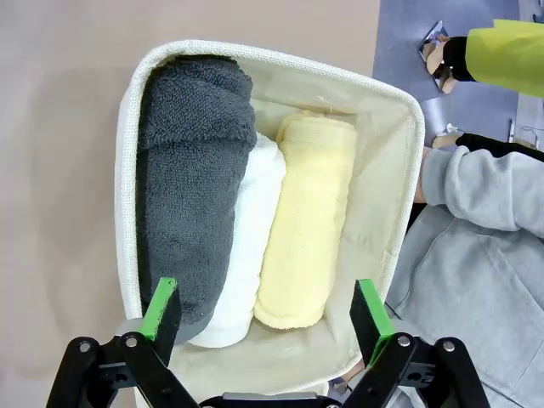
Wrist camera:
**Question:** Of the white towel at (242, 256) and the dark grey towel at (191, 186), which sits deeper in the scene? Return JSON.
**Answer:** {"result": "white towel"}

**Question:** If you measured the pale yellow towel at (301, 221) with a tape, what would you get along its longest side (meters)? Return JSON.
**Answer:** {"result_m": 0.203}

